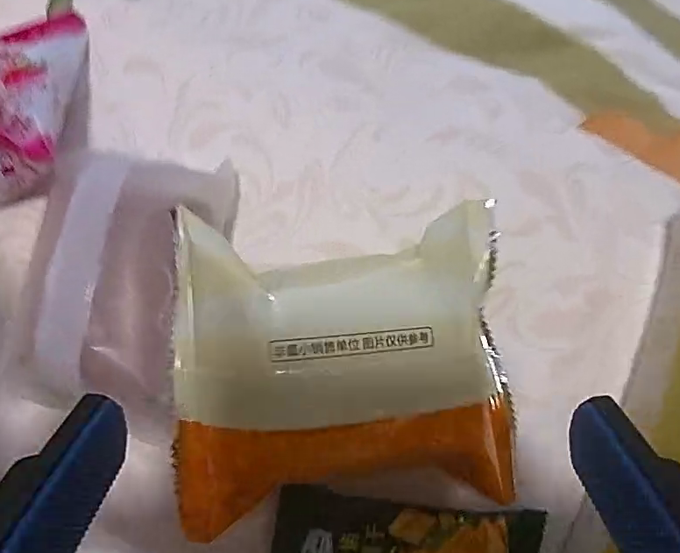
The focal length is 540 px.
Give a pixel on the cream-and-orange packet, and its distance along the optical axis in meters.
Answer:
[343,354], 0.135 meters

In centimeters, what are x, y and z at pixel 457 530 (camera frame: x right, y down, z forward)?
(4.1, 9.0, 17.2)

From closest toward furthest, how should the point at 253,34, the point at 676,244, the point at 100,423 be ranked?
the point at 100,423, the point at 676,244, the point at 253,34

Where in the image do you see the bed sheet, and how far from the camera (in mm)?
(386,74), 224 mm

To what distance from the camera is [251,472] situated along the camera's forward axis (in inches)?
5.35

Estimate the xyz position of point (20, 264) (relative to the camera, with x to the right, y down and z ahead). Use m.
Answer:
(-0.131, -0.004, 0.193)

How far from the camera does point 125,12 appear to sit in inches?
8.71

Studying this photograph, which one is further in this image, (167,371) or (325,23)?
(325,23)

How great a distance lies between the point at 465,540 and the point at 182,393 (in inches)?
4.31

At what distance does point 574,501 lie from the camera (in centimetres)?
18.3

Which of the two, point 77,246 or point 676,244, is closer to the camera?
point 77,246

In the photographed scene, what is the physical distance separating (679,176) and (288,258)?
40.5cm

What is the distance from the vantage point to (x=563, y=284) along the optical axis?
20.3cm

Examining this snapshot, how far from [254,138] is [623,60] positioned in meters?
0.397

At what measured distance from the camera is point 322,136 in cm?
21.1

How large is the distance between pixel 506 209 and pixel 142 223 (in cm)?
13.8

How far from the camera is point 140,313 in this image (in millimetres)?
161

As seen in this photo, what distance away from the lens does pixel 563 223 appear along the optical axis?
0.209 m

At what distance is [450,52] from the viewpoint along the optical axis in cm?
41.7
